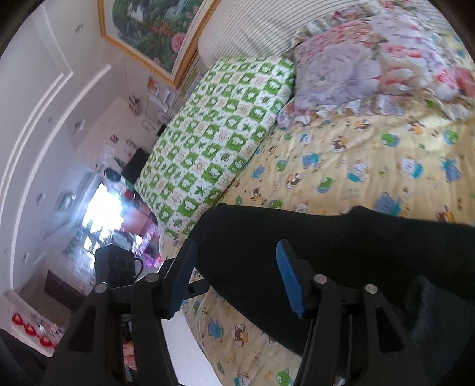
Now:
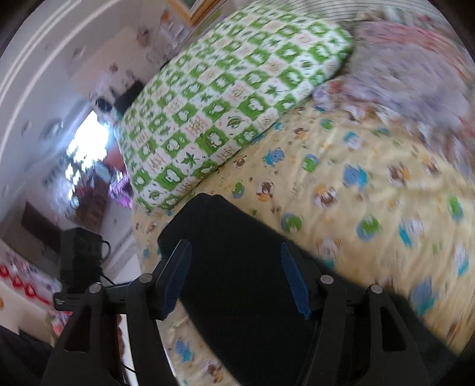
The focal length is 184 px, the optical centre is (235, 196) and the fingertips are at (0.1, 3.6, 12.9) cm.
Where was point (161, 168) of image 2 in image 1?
[180, 201]
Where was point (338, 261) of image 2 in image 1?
[309, 212]
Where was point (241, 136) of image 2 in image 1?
[233, 165]
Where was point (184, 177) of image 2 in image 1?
[198, 205]
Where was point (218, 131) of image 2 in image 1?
[215, 166]
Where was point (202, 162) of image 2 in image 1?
[210, 191]
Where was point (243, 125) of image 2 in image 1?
[232, 157]
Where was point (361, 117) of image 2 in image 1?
[308, 121]
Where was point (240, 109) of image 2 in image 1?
[228, 146]
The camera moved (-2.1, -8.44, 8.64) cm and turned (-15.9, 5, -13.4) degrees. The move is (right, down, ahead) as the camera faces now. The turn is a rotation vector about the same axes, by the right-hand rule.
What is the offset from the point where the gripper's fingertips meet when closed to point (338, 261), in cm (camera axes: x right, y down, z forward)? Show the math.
Same point in image 1: (309, 212)
Lens distortion: too large to triangulate
Depth by eye ≈ 14.7 cm
Right of the camera ≈ 9.8 cm
Down from the camera ≈ 6.2 cm
Offset = (right, down, depth) − fingertips = (9.8, 6.2, 14.7) − (0.1, 3.6, 12.9) = (9.7, 2.6, 1.8) cm
If I closed now, would that point be between the fingertips? no
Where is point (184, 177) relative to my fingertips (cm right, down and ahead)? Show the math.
Same point in image 1: (198, 205)
Lens distortion: small
With the camera's turn undone = (198, 205) rotated by (15.9, -5, 13.4) degrees = (185, 142)
Disparity in y = 142 − 177 = -35 px
Pixels from centre = 142 − 196 = -54 px
Depth = (focal length × move down − pixels from centre × move ahead) ÷ disparity = (184 × (-8.44) − (-54) × 8.64) ÷ (-35) = (-1552.96 − (-466.56)) ÷ (-35) = -1086.4 ÷ (-35) = 31.0 cm
Right of the camera ≈ -8.9 cm
Down from the camera ≈ -3.2 cm
Offset = (right, down, depth) − fingertips = (-8.9, -3.2, 31.0) − (0.1, 3.6, 12.9) = (-9.0, -6.8, 18.1) cm
If I closed now, would that point be between the fingertips? no
